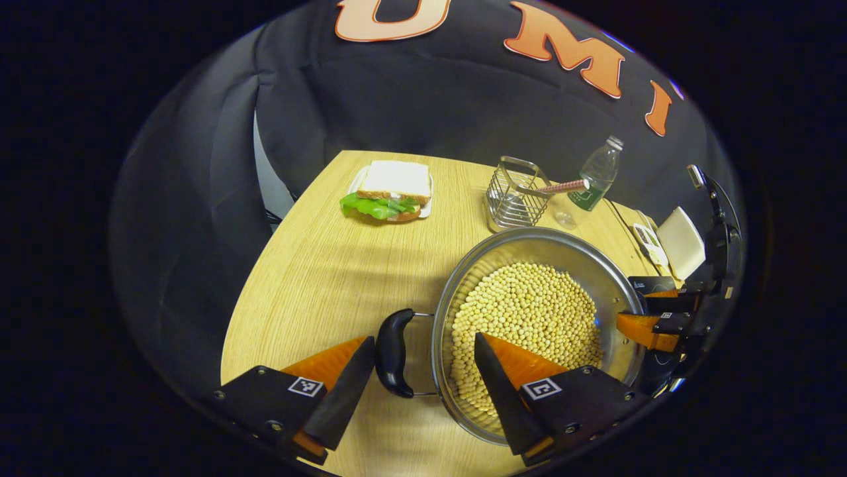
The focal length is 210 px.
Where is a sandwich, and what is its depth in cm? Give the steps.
Position in the image: (392, 194)
Endpoints: (358, 186), (431, 195)
Span in the image = sqrt((431 - 358)**2 + (195 - 186)**2) = 74 px
True span ~ 10.5 cm
Distance = focal length * true span / span in the image = 210 * 10.5 / 74 = 29.8 cm
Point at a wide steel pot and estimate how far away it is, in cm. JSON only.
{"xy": [551, 247], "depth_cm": 23.4}
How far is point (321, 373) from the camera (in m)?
0.08
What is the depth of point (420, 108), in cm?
38.1
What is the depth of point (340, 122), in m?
0.42
